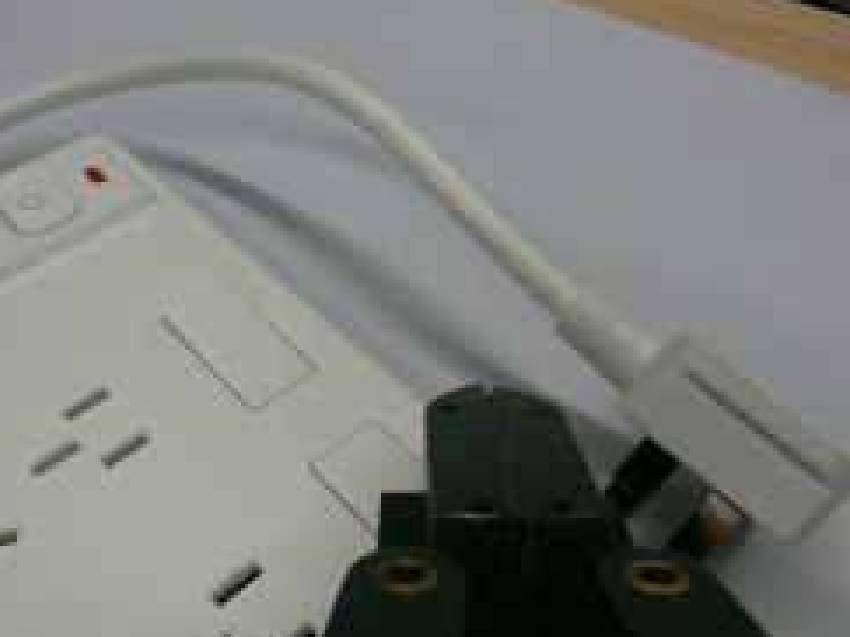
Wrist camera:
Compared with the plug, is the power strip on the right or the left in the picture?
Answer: left
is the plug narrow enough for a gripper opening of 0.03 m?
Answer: yep
